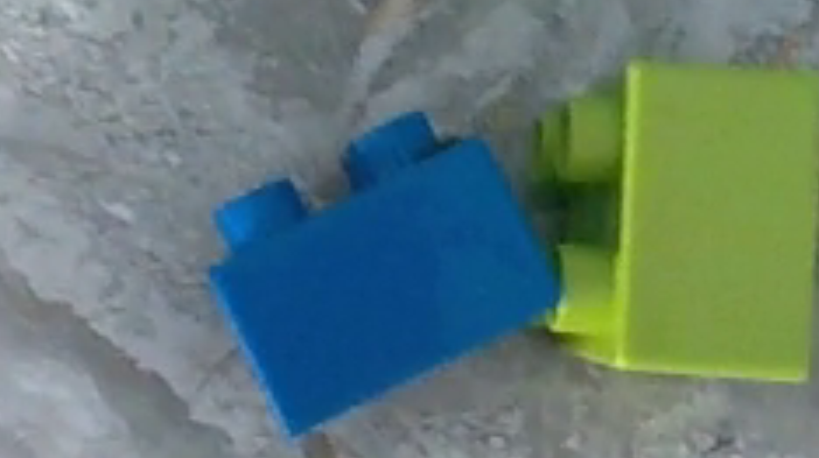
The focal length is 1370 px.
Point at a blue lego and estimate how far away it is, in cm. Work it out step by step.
Position in the image: (369, 291)
Edge pixels: (235, 335), (513, 196)
Size in the image = √((513 - 235)² + (335 - 196)²) = 311 px
Real size ≈ 3.2 cm
Depth = focal length · real size / size in the image = 1370 · 3.2 / 311 = 14.1 cm
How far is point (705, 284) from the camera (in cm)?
13.7
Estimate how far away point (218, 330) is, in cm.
17.1
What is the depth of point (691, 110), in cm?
13.8
